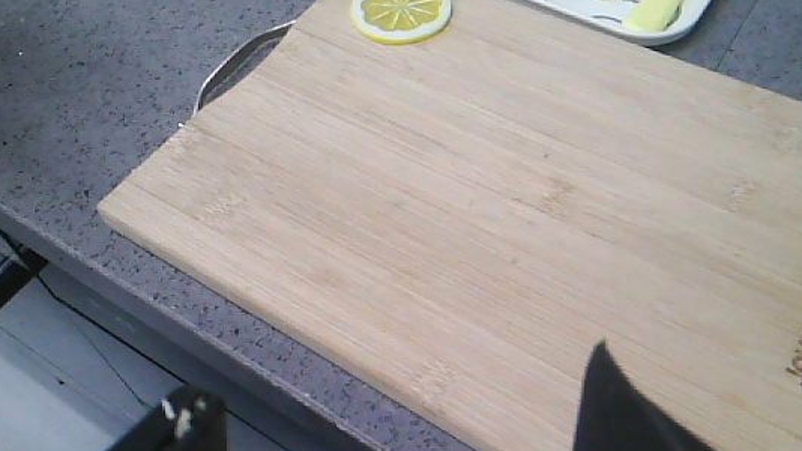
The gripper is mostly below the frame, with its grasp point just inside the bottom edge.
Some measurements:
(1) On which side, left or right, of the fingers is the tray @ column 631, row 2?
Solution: right
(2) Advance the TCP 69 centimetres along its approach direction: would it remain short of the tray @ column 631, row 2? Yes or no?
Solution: No.
